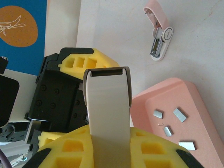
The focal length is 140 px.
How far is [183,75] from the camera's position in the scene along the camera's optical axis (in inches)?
9.33

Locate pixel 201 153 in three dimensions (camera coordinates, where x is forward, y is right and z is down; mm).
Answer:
(209, 138, 107)

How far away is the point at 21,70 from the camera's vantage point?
0.623 meters

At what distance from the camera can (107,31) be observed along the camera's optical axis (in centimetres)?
43.6

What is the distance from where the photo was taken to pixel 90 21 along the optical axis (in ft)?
1.757

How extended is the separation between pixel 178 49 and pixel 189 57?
26 millimetres

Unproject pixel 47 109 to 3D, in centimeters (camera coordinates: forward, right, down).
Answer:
(14.5, -6.8, 2.6)

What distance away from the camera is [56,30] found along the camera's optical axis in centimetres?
65.6

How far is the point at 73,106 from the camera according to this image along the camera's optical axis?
167mm

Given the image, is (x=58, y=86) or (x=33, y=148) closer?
(x=33, y=148)

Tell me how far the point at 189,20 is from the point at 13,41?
2.136 feet

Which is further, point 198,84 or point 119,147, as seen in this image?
point 198,84

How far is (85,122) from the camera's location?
0.593 feet

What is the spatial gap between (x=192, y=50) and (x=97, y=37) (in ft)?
1.104

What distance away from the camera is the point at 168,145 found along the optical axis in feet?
0.221

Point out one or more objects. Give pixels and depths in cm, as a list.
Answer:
- small grey metal staples [180, 114]: 23.3 cm
- shallow pink rectangular tray [196, 119]: 21.6 cm

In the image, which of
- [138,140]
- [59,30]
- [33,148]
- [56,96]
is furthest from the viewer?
[59,30]

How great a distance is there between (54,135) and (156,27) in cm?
24.0
